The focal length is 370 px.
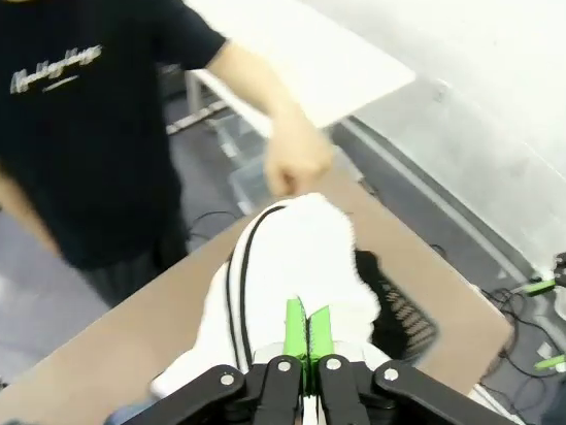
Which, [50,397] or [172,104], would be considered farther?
[172,104]

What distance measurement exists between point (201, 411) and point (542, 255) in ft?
6.464

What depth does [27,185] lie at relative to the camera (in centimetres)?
55.5

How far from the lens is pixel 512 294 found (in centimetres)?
162.1

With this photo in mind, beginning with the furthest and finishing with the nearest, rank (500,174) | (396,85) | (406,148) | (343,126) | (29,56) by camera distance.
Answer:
(343,126) > (406,148) > (500,174) > (396,85) > (29,56)

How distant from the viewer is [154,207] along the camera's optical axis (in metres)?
0.782

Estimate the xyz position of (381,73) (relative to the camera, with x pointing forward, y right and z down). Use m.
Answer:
(1.145, 0.325, -0.458)

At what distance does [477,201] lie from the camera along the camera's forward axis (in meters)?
1.764

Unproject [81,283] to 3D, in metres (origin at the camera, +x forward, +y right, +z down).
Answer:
(1.603, -0.973, 0.343)

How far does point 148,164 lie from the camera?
0.696m

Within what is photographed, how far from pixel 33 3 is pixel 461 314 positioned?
0.924 m

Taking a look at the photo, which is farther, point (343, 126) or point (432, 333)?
point (343, 126)

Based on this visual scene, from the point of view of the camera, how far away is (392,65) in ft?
3.860

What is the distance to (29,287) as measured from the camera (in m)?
1.560

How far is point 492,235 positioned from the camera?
1.766 m

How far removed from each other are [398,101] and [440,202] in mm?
604

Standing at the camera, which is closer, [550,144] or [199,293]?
[199,293]

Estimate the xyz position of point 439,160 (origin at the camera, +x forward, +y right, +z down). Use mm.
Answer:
(1856, 834, -276)

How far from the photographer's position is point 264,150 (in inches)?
79.87

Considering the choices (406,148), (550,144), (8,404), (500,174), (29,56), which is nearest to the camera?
(29,56)

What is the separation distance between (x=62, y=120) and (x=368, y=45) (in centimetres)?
109.4

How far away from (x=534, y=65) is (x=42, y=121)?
1.585 metres

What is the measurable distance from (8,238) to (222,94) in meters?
1.595
